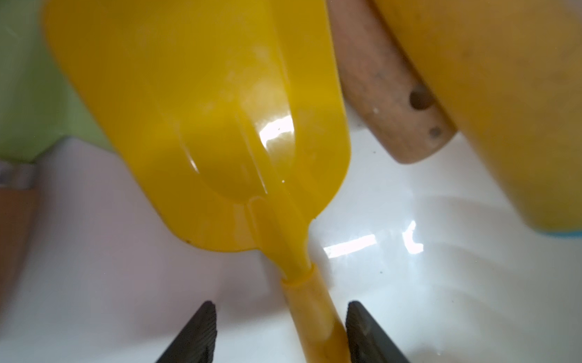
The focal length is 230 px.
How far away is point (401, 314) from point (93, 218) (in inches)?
5.58

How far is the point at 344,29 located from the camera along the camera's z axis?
6.7cm

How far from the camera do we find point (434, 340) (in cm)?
12.2

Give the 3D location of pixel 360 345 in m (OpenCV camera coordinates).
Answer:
(0.023, 0.052, 0.080)

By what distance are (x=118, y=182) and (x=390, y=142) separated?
0.315 feet

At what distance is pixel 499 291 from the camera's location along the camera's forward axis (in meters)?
0.09

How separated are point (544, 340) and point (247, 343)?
109mm

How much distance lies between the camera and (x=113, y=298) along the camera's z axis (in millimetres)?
90

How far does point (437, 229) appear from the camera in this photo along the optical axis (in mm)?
106

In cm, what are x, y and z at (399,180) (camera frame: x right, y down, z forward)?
(4.6, -0.1, 10.3)

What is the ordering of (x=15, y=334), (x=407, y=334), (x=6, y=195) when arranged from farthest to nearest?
(x=407, y=334), (x=15, y=334), (x=6, y=195)

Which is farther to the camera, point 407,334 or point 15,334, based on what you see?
point 407,334

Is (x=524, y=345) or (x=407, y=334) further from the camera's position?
(x=407, y=334)

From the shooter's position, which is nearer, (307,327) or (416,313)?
(307,327)

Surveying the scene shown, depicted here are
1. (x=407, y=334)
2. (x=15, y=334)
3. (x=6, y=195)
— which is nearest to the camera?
(x=6, y=195)

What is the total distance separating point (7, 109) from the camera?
0.211 feet

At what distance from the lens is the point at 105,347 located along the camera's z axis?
93 millimetres

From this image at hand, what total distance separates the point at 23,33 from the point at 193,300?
0.10 m

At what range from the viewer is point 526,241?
0.08 meters

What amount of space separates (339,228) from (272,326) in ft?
0.17

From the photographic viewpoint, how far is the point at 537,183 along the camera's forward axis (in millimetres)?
50

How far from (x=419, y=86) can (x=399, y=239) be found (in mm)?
67

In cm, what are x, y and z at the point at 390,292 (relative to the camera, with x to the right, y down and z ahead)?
(4.7, 5.0, 11.4)
